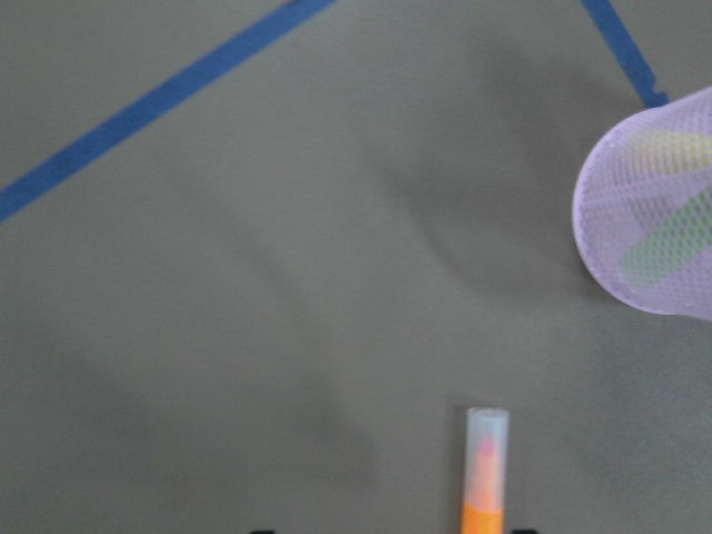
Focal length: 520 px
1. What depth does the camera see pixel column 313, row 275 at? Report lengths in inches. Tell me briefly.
7.6 in.
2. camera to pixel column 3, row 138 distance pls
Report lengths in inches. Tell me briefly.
7.2 in from the camera.
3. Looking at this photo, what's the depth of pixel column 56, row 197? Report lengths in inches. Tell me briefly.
Its depth is about 7.3 in.
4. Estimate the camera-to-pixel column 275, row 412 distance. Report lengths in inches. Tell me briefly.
7.7 in from the camera.
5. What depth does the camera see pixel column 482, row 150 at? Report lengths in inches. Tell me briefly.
7.7 in or so.
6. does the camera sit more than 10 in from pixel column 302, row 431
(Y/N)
N
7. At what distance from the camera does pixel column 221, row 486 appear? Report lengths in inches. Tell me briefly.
The depth is 7.7 in.
